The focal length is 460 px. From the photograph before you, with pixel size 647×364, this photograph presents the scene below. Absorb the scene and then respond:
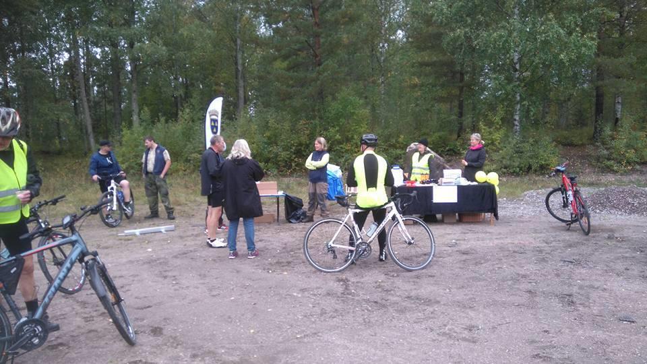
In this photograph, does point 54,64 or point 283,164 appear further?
point 54,64

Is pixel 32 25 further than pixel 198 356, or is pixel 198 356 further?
pixel 32 25

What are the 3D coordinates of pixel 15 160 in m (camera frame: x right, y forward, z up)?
(-2.55, 3.83, 0.18)

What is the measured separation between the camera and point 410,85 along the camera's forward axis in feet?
82.9

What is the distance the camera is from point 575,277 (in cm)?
555

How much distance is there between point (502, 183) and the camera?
15695 millimetres

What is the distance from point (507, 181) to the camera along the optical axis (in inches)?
632

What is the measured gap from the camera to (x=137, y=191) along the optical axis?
1502 centimetres

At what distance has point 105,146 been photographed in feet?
30.7

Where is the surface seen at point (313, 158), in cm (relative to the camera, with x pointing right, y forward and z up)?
(-21, 922, 48)

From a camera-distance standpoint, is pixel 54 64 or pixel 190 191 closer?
pixel 190 191

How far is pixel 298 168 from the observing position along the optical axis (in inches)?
797

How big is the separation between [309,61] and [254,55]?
14439 millimetres

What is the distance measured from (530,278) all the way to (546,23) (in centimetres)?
1472

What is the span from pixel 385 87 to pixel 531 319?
85.2ft

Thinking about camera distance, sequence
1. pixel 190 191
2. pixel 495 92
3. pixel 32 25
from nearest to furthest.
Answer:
pixel 190 191, pixel 495 92, pixel 32 25

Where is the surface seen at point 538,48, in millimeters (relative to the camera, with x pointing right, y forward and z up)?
(8055, 17312, 5020)

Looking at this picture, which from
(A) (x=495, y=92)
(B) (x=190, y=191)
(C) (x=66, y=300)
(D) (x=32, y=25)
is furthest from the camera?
(D) (x=32, y=25)

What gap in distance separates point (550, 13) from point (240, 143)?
16.1 m

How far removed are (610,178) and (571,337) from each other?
14.5 meters

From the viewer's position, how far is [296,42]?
19.9m

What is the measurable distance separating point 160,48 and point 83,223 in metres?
17.3

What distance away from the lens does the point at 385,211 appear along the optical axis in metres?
5.99
